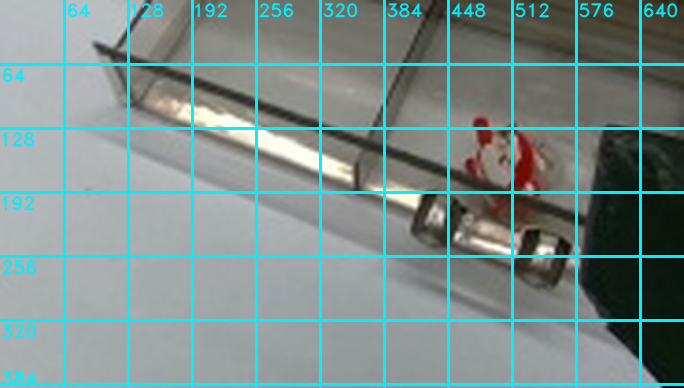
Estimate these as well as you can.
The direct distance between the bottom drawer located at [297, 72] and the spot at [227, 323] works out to 8 cm.
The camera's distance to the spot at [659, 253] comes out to 9 cm.
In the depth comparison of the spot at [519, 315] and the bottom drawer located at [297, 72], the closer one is the spot at [519, 315].
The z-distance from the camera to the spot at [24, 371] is 20 cm.
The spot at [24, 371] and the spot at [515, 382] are 12 cm apart.
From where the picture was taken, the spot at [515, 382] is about 20 cm away.
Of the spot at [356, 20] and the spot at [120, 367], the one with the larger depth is the spot at [356, 20].
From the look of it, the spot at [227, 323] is 21 cm from the camera.
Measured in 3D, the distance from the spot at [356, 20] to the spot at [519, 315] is 10 cm.
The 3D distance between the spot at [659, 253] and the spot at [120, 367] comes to 14 cm.
